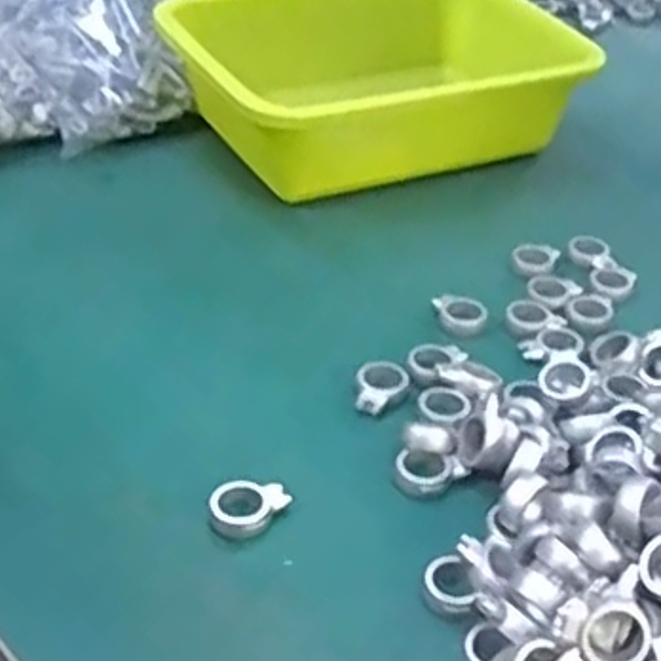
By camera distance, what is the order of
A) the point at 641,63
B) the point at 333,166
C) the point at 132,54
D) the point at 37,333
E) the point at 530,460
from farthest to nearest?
the point at 641,63 → the point at 132,54 → the point at 333,166 → the point at 37,333 → the point at 530,460

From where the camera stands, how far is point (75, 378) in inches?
21.69

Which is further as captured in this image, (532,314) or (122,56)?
(122,56)

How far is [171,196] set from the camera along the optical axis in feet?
2.213

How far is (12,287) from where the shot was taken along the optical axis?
0.602 meters

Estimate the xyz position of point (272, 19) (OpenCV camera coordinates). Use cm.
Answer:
(-4.0, -22.3, 79.3)

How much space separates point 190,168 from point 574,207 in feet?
0.836

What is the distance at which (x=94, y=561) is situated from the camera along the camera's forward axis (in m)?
0.445

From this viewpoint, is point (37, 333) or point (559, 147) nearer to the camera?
point (37, 333)

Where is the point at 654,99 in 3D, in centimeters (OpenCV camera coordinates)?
(26.4, -18.8, 85.9)

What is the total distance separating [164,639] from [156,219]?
12.26 inches

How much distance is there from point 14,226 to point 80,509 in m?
0.235

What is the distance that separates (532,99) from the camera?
2.324 feet

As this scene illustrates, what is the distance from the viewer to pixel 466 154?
2.366ft

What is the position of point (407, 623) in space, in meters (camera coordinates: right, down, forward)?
(0.030, 0.115, 0.412)

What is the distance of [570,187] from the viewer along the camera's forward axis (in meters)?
0.734

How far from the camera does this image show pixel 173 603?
42.1 cm

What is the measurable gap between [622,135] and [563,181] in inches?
4.06

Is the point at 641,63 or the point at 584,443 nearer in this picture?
the point at 584,443

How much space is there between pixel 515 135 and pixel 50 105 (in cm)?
30.9

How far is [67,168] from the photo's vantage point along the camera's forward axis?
69.6cm

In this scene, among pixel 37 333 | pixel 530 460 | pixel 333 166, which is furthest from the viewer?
pixel 333 166

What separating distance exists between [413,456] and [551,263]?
200 mm
